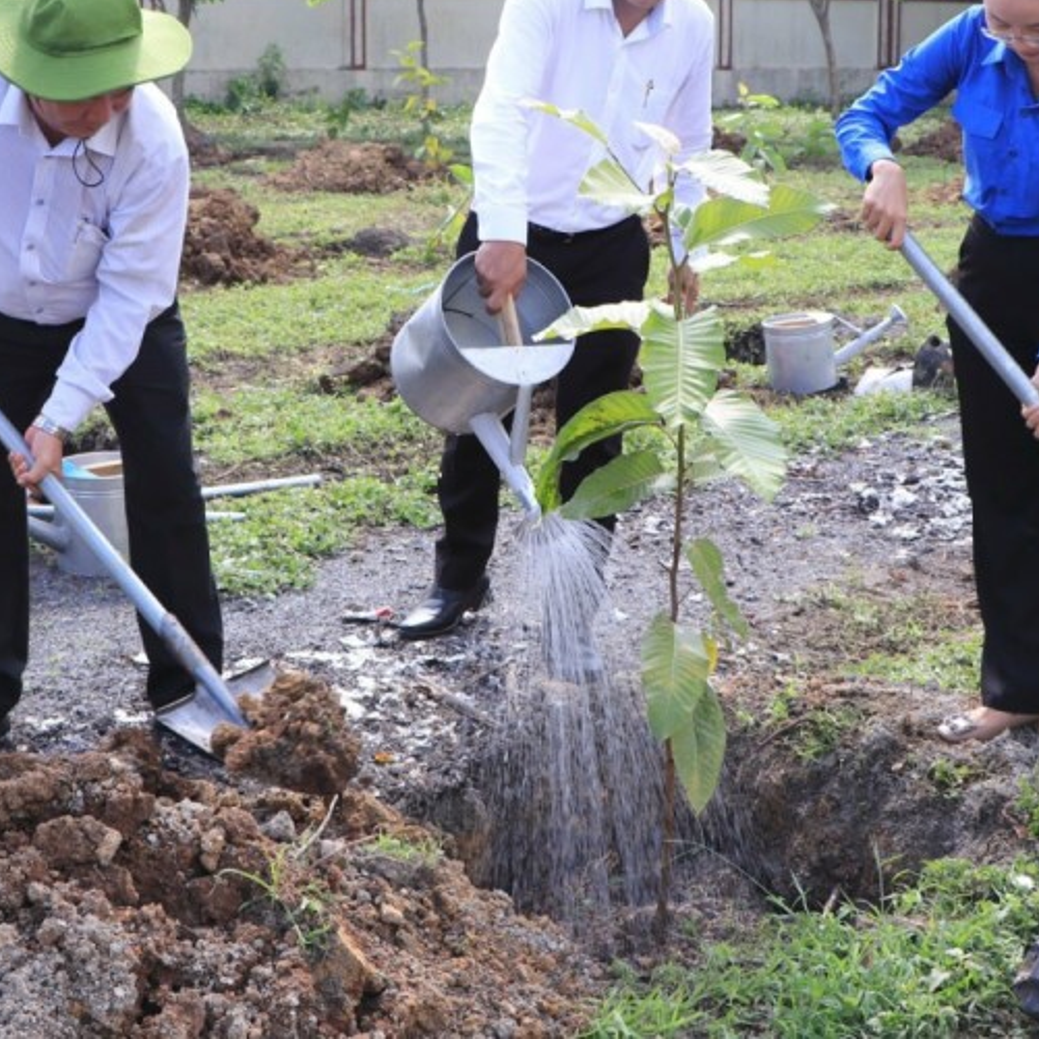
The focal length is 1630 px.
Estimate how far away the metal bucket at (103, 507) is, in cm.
486.5
